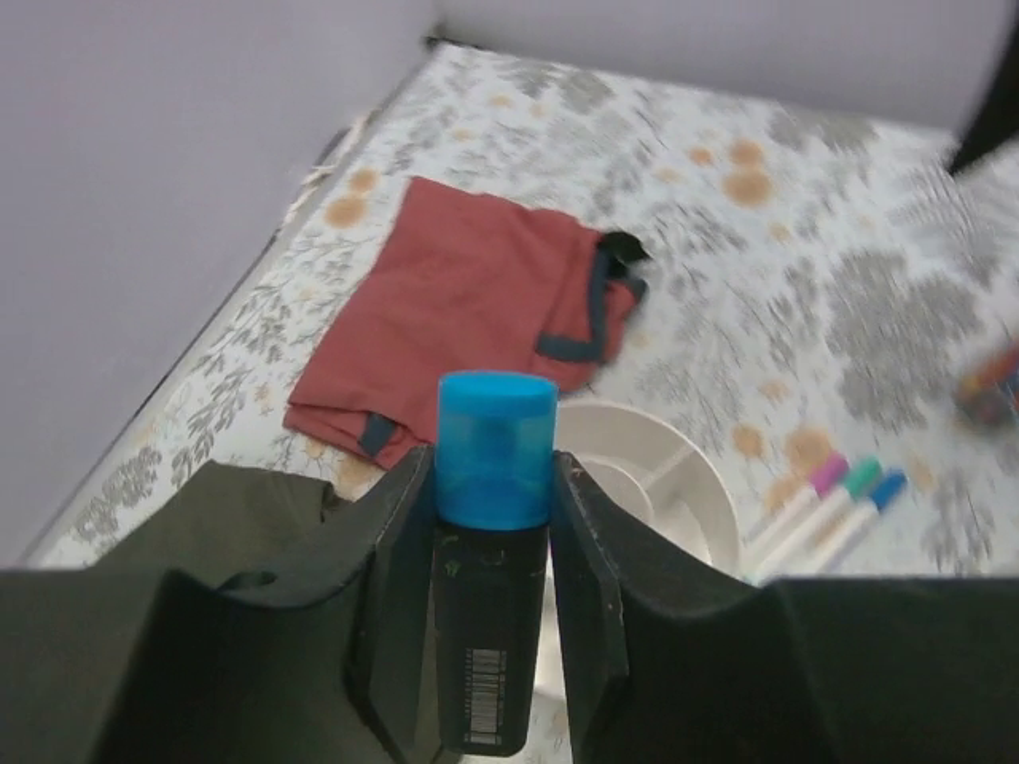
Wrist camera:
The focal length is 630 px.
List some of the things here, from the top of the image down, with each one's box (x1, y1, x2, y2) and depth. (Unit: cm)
- red cloth: [285, 178, 638, 468], 47.6 cm
- marker pen: [433, 372, 557, 756], 12.8 cm
- white plate: [535, 401, 740, 699], 35.3 cm
- marker pen: [744, 454, 849, 573], 39.1 cm
- marker pen: [748, 457, 880, 583], 38.7 cm
- dark green cloth: [96, 462, 347, 587], 40.8 cm
- marker pen: [790, 470, 908, 575], 37.8 cm

